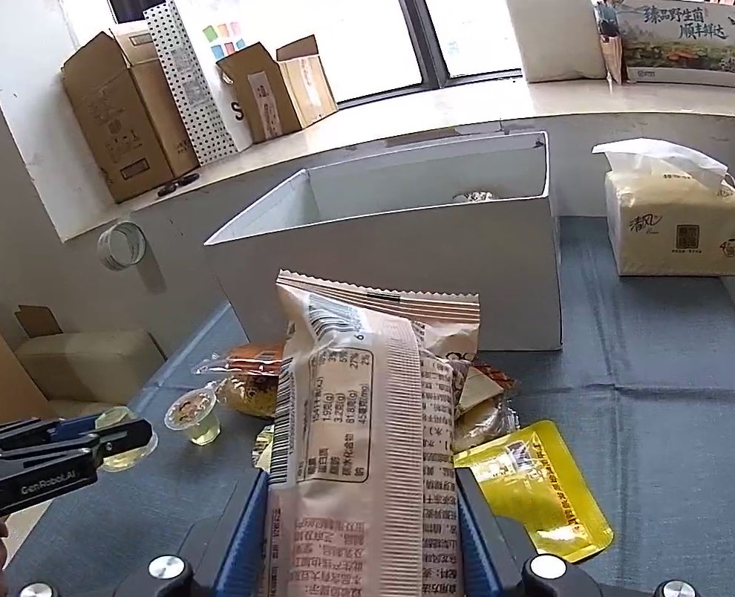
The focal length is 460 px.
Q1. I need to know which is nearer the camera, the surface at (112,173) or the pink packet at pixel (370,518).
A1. It looks like the pink packet at pixel (370,518) is nearer.

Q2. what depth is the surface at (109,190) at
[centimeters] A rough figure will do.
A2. Maybe 97 cm.

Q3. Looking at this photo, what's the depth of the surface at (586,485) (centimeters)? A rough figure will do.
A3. Maybe 21 cm.

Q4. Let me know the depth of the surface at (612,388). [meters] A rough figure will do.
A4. Around 0.27 m.

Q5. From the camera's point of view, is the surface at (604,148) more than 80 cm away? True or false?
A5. False.

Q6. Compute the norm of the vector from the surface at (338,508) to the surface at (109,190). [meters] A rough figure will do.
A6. Best guess: 1.13 m.

